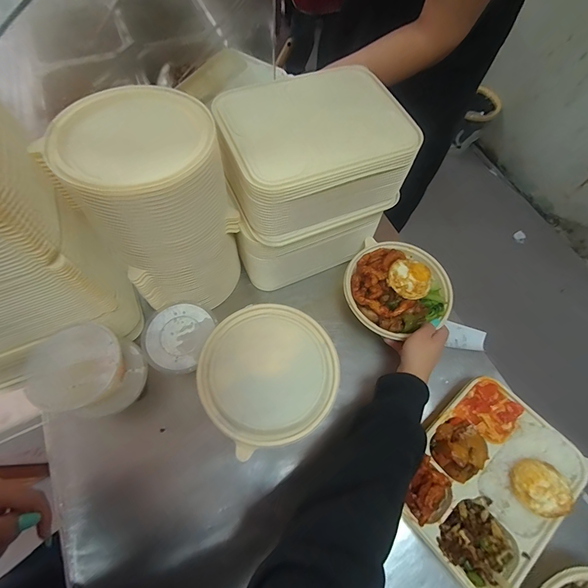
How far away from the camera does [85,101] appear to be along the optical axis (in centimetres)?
39.0

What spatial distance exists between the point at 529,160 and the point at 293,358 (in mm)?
1782

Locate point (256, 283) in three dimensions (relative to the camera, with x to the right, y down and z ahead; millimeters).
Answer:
(-67, -18, 580)

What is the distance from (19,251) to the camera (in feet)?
1.05

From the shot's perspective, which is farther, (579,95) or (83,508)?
(579,95)

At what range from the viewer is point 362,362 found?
0.55m

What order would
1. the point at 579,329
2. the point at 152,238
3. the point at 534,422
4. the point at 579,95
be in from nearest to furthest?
the point at 152,238 < the point at 534,422 < the point at 579,95 < the point at 579,329

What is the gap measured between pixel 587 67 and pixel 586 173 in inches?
15.80

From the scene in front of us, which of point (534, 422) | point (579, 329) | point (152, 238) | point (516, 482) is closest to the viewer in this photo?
point (152, 238)

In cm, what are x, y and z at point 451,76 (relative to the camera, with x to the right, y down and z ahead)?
(39.8, -54.8, 82.0)

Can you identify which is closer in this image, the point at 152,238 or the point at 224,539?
the point at 152,238

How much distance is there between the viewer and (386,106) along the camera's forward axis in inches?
17.74

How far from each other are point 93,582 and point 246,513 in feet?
0.67

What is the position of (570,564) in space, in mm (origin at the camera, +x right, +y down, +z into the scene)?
(338, 332, 398)

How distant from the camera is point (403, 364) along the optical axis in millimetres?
466

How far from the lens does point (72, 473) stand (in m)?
0.47

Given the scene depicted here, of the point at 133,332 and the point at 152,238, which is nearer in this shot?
the point at 152,238

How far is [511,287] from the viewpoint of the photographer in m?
1.61

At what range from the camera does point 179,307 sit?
1.690 ft

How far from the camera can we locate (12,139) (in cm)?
32.2

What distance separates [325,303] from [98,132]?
41.8 cm

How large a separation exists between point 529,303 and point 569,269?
215mm

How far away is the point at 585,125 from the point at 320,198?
1593mm
